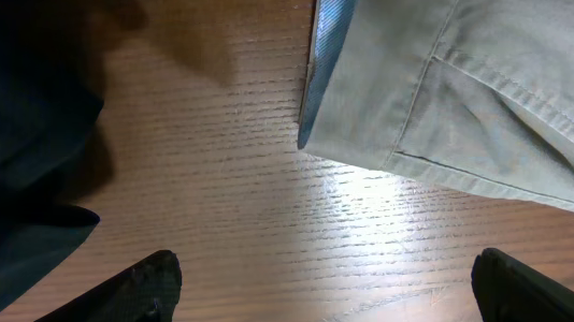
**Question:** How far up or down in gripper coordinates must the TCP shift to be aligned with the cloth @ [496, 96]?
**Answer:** Move the gripper 2.4 cm up.

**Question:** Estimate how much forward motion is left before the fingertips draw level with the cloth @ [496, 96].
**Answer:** Something like 7.6 cm.

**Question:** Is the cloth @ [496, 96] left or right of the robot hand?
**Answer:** It's right for the cloth @ [496, 96].

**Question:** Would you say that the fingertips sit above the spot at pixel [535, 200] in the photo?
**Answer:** No.

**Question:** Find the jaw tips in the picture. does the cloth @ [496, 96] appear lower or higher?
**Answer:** In the picture, the cloth @ [496, 96] appears higher than the jaw tips.

